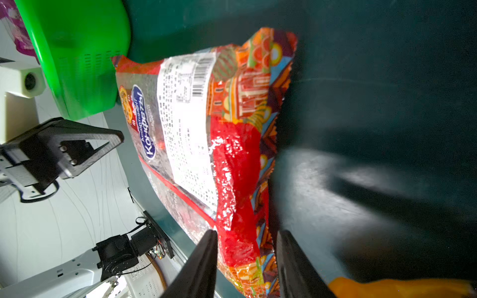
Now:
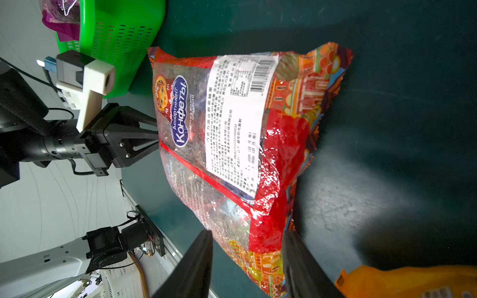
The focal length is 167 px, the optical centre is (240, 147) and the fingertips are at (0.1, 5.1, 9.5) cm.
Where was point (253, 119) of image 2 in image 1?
[197, 128]
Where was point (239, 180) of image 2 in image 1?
[202, 192]
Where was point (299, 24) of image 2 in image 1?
[244, 8]
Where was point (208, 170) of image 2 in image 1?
[176, 183]
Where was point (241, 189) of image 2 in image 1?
[205, 202]
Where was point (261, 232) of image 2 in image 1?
[230, 247]
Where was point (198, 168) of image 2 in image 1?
[168, 180]
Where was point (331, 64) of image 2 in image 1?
[268, 55]
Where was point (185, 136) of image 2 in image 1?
[152, 148]
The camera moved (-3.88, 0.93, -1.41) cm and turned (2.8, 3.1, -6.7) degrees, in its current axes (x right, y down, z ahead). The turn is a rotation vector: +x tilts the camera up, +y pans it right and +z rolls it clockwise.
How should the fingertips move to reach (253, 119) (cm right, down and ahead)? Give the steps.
Same point in image 1: (197, 128)
Lens distortion: small
Without the rotation = (197, 128) rotated by (-2.8, -3.1, 6.7) degrees = (190, 131)
Shift in x = 190 - 253 = -63 px
Pixels from centre = 190 - 240 = -50 px
Depth = (focal length · move right - pixels from centre · move ahead) / shift = (167 · (-3.88) - (-50) · (-1.41)) / (-63) = (-647.96 - 70.5) / (-63) = -718.46 / (-63) = 11.4 cm
Right of the camera = (x - centre x) · depth / focal length = (253 - 240) · 11.4 / 167 = 0.9 cm
Down from the camera = (y - centre y) · depth / focal length = (119 - 147) · 11.4 / 167 = -1.9 cm
Offset = (right, down, depth) - fingertips = (0.9, -1.9, 11.4) - (0.1, 5.1, 9.5) = (0.8, -7.0, 1.9) cm
If I closed now, would that point be between the fingertips? no
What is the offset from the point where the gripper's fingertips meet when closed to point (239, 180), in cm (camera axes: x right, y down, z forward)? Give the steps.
Same point in image 1: (202, 192)
Lens distortion: small
Without the rotation = (202, 192) rotated by (-2.8, -3.1, 6.7) degrees = (186, 196)
Shift in x = 186 - 239 = -53 px
Pixels from centre = 186 - 240 = -54 px
Depth = (focal length · move right - pixels from centre · move ahead) / shift = (167 · (-3.88) - (-54) · (-1.41)) / (-53) = (-647.96 - 76.14) / (-53) = -724.1 / (-53) = 13.7 cm
Right of the camera ≈ 0.0 cm
Down from the camera ≈ 2.5 cm
Offset = (right, down, depth) - fingertips = (0.0, 2.5, 13.7) - (0.1, 5.1, 9.5) = (-0.1, -2.6, 4.2) cm
If I closed now, would that point be between the fingertips? no
